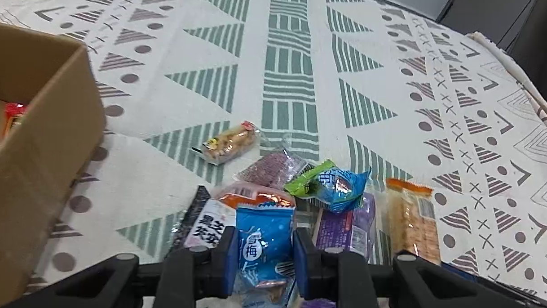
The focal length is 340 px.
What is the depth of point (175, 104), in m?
0.297
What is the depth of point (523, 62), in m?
0.524
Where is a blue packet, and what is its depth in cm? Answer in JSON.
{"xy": [264, 227], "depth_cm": 13.9}
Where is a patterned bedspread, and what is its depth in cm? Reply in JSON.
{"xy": [197, 49], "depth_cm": 35.1}
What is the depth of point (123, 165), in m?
0.249
